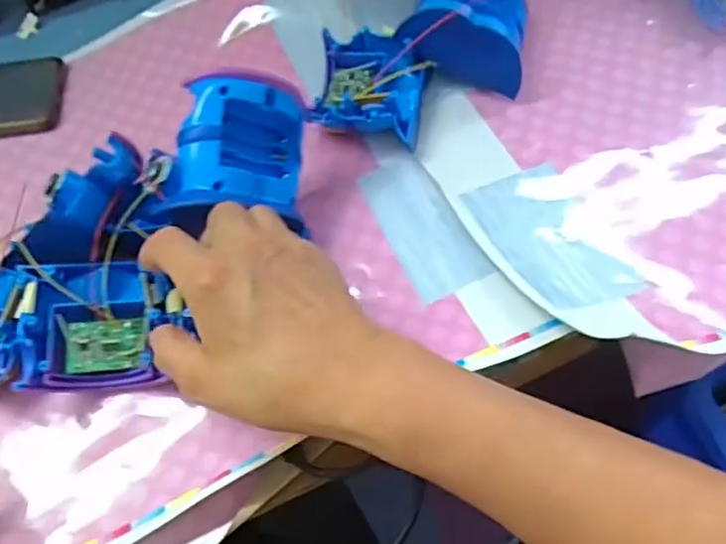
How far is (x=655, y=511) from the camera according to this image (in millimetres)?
257

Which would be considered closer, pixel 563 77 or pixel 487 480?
pixel 487 480

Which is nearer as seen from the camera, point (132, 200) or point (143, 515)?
point (143, 515)

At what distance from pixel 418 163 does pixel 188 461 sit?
0.239m

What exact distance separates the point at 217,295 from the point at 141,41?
33.5cm

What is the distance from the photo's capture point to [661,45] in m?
0.472

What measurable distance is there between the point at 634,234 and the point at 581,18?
19.9cm

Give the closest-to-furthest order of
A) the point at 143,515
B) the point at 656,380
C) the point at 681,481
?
the point at 681,481
the point at 143,515
the point at 656,380

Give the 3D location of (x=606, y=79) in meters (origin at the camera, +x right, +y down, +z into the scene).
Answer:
(0.178, -0.140, 0.461)

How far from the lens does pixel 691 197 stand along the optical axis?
40.8 centimetres

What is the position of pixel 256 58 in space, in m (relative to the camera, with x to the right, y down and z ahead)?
(-0.084, -0.170, 0.500)

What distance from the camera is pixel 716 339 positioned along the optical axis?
350 mm

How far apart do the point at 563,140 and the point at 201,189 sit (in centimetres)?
24.5

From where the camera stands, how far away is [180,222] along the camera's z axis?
0.353m

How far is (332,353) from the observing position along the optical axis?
0.275m

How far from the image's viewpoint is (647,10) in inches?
19.26

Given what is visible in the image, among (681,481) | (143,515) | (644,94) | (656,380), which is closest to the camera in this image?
(681,481)

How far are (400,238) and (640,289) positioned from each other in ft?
0.483

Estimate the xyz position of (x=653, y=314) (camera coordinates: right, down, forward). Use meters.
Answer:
(0.163, 0.024, 0.354)

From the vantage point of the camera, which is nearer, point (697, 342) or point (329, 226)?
point (697, 342)

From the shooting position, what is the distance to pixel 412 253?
0.404m

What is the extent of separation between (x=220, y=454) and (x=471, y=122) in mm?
273

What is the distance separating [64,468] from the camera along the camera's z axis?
388 millimetres
